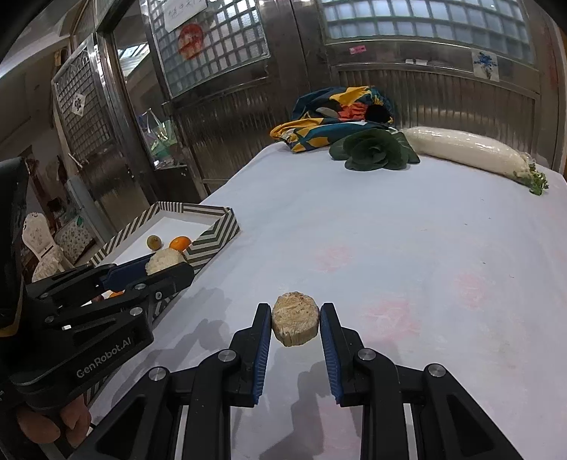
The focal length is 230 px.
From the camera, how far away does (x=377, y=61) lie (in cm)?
48.0

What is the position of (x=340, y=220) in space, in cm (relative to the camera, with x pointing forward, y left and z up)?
(28.9, -7.1, 1.2)

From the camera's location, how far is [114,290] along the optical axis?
0.443ft

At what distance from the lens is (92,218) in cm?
198.1

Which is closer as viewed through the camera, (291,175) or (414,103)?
(291,175)

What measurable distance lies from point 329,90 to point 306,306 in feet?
2.18

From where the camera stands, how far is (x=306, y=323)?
0.11m

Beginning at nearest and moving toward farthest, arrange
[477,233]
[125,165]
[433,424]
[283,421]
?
[433,424], [283,421], [477,233], [125,165]

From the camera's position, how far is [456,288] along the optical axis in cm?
16.7

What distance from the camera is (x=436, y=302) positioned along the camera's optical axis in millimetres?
164

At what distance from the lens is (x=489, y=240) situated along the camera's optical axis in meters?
0.20

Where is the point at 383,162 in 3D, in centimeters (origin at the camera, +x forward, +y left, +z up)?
(39.6, -18.6, 13.0)

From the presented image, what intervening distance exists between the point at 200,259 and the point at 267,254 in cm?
8.2

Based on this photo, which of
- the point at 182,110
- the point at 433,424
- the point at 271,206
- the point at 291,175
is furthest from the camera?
the point at 182,110

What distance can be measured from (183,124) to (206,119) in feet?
0.64

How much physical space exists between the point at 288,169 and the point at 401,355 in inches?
15.89

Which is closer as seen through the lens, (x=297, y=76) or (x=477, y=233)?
(x=477, y=233)

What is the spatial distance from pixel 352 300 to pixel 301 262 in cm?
7.2

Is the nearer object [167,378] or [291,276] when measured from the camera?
[167,378]

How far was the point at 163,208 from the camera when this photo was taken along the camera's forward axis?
41.9 cm

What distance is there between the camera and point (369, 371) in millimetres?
64

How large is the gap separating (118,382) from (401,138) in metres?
0.58

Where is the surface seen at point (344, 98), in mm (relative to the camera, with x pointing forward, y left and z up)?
(539, -160, 357)
